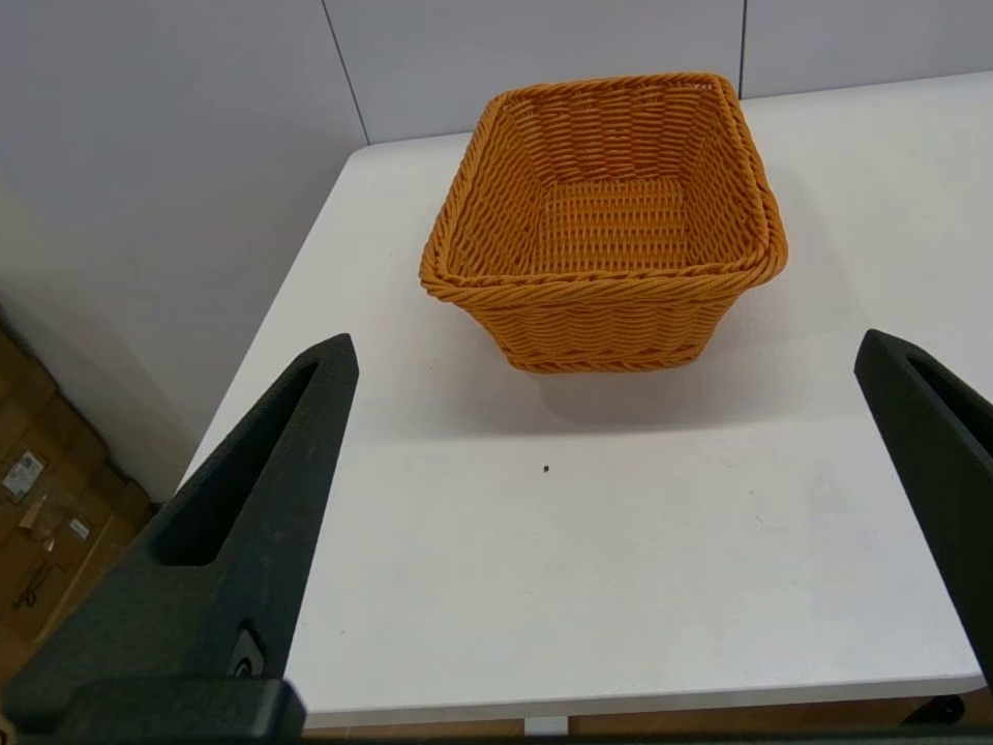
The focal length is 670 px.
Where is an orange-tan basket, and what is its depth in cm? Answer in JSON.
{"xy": [608, 218], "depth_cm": 54.1}
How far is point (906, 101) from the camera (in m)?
0.648
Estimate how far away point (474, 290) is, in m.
0.345
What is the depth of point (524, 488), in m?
0.361
